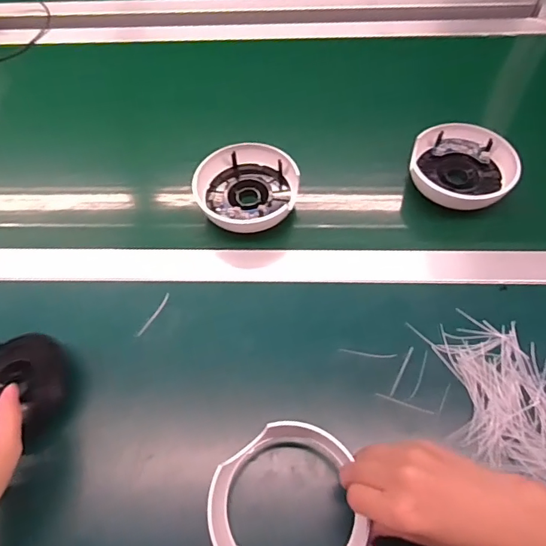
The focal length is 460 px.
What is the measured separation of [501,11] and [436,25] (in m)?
0.101

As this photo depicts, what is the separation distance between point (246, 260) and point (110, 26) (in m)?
0.568

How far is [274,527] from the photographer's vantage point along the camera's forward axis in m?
0.368

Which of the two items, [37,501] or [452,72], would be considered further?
[452,72]

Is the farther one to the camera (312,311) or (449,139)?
(449,139)

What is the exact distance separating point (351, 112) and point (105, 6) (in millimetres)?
508

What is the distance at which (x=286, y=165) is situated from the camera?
1.743 feet

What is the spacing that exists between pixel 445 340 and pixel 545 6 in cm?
60.5

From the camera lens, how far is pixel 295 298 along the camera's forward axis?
1.506 feet

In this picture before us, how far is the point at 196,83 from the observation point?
99.5cm

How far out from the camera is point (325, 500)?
0.370 meters

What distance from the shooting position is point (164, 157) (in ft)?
3.651

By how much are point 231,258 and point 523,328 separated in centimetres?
31.8

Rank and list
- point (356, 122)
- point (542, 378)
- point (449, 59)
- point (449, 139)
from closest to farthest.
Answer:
point (542, 378) → point (449, 139) → point (449, 59) → point (356, 122)

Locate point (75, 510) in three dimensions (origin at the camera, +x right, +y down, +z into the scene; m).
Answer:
(-0.166, 0.200, 0.385)

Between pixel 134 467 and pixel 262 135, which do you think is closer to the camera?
pixel 134 467

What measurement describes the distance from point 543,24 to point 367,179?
0.413 meters

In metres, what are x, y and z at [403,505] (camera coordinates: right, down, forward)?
(0.079, 0.141, 0.278)

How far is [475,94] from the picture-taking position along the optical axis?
0.863 metres

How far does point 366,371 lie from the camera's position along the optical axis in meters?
0.432

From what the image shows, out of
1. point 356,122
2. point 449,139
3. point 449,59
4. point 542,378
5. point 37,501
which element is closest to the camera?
point 37,501

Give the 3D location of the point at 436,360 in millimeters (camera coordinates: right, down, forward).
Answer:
(155, 83, 433)

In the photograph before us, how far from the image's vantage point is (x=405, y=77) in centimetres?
88.7
